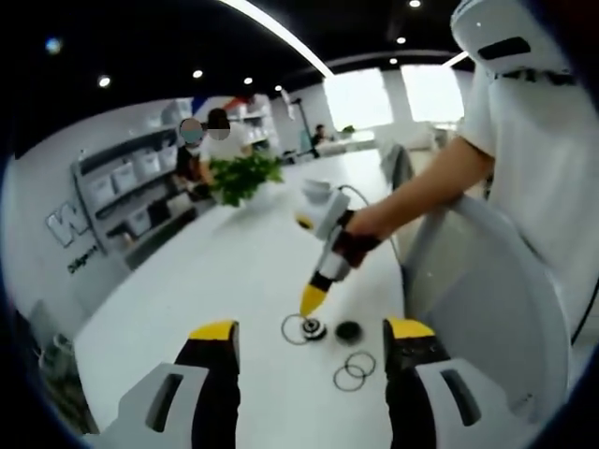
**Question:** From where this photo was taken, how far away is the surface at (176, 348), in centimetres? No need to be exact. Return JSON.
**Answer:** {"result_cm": 31}

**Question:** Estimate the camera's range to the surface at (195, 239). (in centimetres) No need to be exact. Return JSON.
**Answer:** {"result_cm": 88}

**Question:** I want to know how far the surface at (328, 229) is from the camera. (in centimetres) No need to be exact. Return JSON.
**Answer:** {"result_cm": 29}

